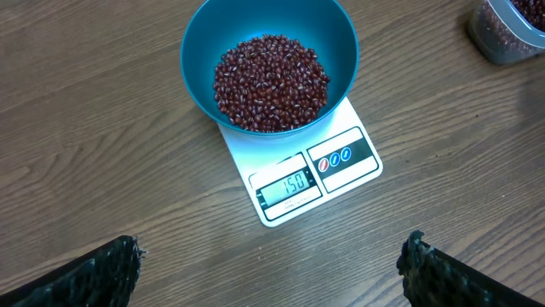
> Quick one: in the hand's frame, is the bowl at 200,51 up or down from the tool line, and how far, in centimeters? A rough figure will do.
4 centimeters up.
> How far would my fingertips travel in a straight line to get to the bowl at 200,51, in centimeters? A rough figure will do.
About 25 centimeters.
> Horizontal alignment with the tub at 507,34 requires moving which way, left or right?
Right.
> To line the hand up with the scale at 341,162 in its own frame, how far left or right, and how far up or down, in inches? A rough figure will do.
3 inches to the right and 3 inches down.
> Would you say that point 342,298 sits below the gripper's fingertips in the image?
Yes.
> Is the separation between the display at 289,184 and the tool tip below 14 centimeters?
No.
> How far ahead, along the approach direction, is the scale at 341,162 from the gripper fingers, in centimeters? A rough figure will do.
About 21 centimeters.
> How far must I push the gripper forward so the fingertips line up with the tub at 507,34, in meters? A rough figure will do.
About 0.26 meters.
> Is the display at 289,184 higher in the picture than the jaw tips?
Yes.
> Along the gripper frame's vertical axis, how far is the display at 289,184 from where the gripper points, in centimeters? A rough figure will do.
10 centimeters down.
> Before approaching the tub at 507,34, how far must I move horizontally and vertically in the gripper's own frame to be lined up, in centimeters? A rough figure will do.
26 centimeters to the right and 6 centimeters up.
